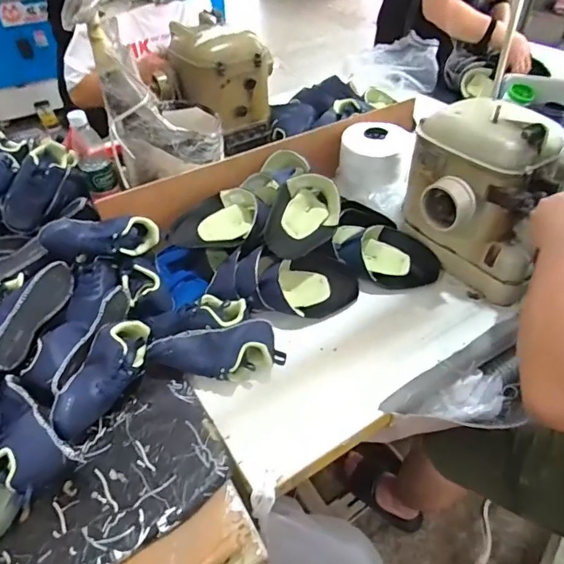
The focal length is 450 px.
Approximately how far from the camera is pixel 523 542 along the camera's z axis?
51.49 inches

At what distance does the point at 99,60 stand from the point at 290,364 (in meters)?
0.59

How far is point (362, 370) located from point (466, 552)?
0.92m

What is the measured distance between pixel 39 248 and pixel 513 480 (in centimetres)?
95.3

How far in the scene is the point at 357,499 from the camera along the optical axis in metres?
1.33

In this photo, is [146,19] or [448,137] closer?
[448,137]

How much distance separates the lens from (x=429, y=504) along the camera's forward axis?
1075mm

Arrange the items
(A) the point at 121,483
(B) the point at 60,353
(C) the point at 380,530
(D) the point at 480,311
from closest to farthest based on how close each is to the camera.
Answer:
(A) the point at 121,483 < (B) the point at 60,353 < (D) the point at 480,311 < (C) the point at 380,530

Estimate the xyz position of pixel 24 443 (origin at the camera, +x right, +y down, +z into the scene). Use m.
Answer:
(-0.319, 0.201, 0.558)

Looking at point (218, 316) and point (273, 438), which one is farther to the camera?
point (218, 316)

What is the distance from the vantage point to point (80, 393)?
61.8 centimetres

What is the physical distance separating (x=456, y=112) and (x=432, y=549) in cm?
116.7

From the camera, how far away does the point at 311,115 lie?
124.1 centimetres

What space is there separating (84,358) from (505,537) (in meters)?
1.34

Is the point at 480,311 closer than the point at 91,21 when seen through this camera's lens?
No

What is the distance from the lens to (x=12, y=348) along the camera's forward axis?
0.71 metres

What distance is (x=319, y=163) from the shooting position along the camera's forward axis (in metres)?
1.05

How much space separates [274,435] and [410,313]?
34.6 cm

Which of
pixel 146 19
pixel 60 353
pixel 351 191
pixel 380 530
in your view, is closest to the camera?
pixel 60 353

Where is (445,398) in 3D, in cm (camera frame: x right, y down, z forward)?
(27.5, 19.6, 75.7)

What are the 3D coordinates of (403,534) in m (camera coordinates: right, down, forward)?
(0.353, 0.736, 1.311)

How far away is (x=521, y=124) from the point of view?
73.3 cm

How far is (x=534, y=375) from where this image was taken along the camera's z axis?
55.2cm
